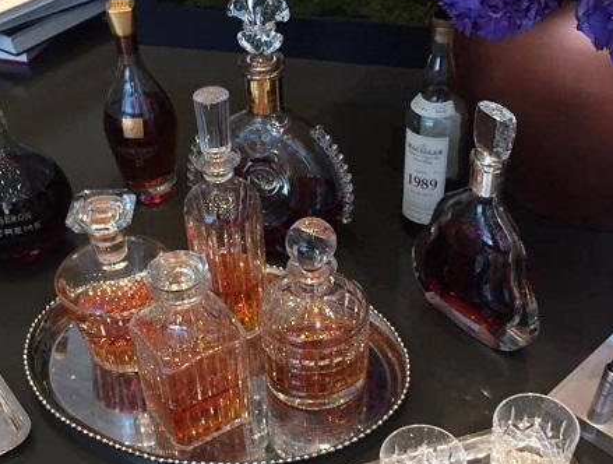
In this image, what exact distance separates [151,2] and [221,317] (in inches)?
26.6

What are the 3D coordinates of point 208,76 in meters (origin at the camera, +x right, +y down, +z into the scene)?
(-0.13, -0.21, 1.23)

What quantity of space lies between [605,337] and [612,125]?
0.19 m

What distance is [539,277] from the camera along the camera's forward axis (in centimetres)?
89

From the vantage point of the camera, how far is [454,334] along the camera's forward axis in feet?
2.71

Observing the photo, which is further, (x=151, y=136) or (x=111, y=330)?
(x=151, y=136)

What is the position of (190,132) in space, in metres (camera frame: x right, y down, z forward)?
(-0.14, -0.12, 1.12)

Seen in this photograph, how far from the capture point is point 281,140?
89 cm

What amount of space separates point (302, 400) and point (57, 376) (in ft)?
0.74

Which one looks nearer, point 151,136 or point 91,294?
point 91,294

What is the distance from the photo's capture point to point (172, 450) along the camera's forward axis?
72cm

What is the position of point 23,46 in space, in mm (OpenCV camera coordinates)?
(-396, -258, 1259)

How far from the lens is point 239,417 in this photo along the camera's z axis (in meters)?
0.75

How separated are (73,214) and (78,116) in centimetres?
44

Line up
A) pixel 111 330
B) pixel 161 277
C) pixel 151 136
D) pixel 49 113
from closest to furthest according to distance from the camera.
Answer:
pixel 161 277, pixel 111 330, pixel 151 136, pixel 49 113

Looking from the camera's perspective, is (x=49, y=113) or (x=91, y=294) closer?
(x=91, y=294)

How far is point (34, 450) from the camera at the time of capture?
73 centimetres

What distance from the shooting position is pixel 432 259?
0.84 metres

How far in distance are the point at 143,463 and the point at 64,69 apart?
73cm

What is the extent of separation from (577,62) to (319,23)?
0.50 metres

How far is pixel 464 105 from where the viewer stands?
2.89 feet

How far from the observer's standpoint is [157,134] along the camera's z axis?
0.98 m

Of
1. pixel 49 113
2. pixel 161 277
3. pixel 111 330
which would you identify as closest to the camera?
pixel 161 277
